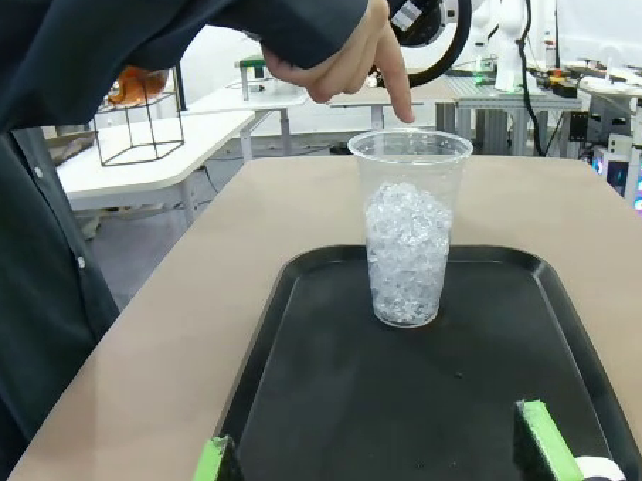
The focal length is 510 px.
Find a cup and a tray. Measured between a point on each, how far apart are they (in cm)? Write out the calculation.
Cup: at (411, 166), depth ~ 34.1 cm
Tray: at (372, 427), depth ~ 33.1 cm
Offset across the image ~ 17.6 cm
Depth offset = 34.1 - 33.1 = 1.0 cm
Distance = sqrt(offset across the image**2 + depth offset**2) = sqrt(17.6**2 + 1.0**2) = 17.6 cm
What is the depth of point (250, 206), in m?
0.678
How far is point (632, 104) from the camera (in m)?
2.299
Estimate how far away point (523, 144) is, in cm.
231.4
